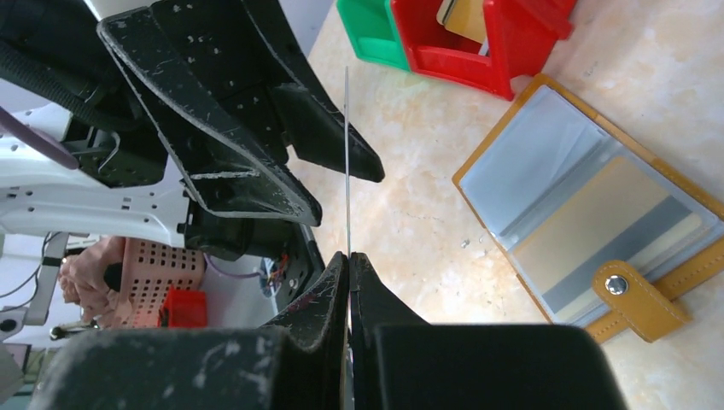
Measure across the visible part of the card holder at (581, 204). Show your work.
Physical size ~ 15.5 cm
Opposite edges: (485, 139), (677, 296)
Apparent size = sqrt((677 - 485)**2 + (296 - 139)**2) = 248 px
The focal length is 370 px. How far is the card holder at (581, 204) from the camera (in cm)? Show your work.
Depth = focal length * physical size / apparent size = 370 * 15.5 / 248 = 23.1 cm
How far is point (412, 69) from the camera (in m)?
0.337
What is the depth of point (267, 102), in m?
0.206
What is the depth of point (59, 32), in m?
0.202
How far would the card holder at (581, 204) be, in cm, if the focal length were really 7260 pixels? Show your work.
Depth = focal length * physical size / apparent size = 7260 * 15.5 / 248 = 453.8 cm
